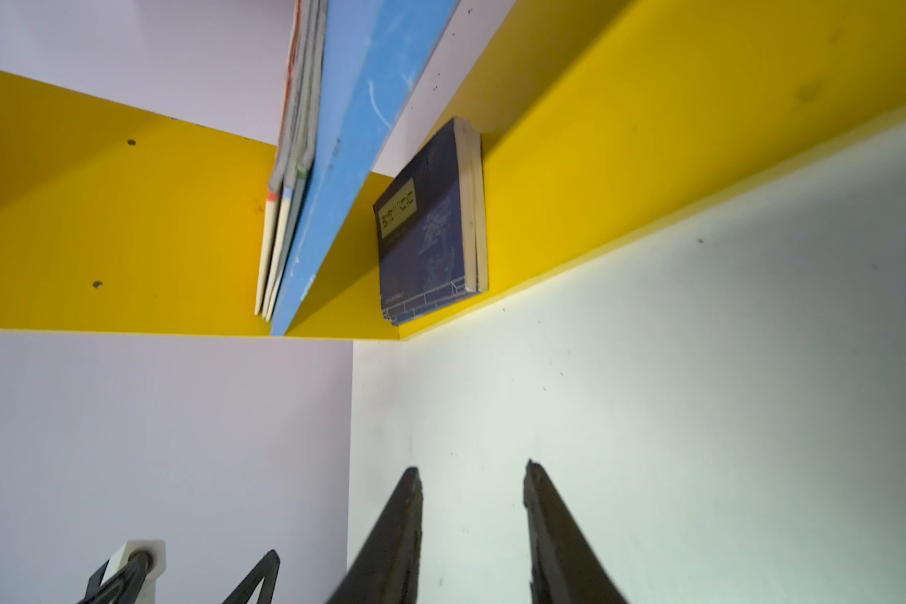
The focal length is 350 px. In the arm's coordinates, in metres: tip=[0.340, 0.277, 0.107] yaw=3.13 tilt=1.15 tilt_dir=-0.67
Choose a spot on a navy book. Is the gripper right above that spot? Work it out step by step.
Navy book: pixel (432, 204)
Spot straight below the gripper: (685, 436)
Error right in the image ~ -0.189 m
Error up in the image ~ 0.144 m
Image right, in the arm's axes = (cos(yaw), sin(yaw)) = (cos(3.13), sin(3.13)) = (-1.000, 0.012)
Image up, in the arm's axes = (-sin(yaw), cos(yaw)) = (-0.012, -1.000)
Move = error right * image right + error up * image up = -0.189 * (-1.000, 0.012) + 0.144 * (-0.012, -1.000) = (0.187, -0.146) m
Goal = tip + move = (0.340, 0.277) + (0.187, -0.146) = (0.527, 0.131) m
Length of the move = sqrt(0.187**2 + (-0.146)**2) = 0.237 m
Lined up (within 0.02 m)? 0.237 >= 0.02, so no
